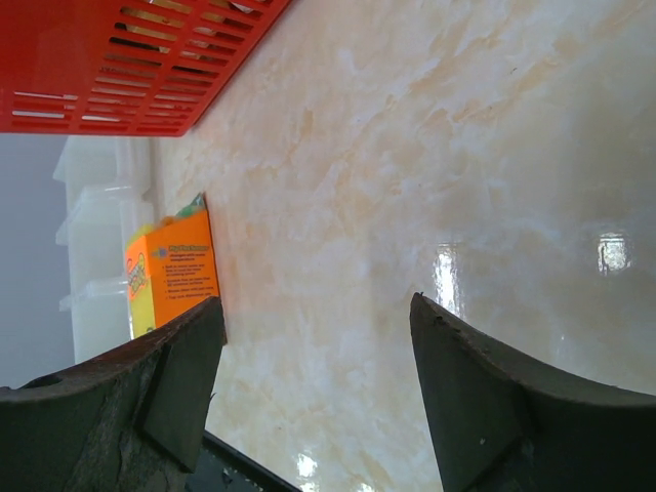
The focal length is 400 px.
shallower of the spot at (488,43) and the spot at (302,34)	the spot at (488,43)
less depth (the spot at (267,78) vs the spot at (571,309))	the spot at (571,309)
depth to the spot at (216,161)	15.8 inches
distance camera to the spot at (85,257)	23.5 inches
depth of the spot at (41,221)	30.6 inches
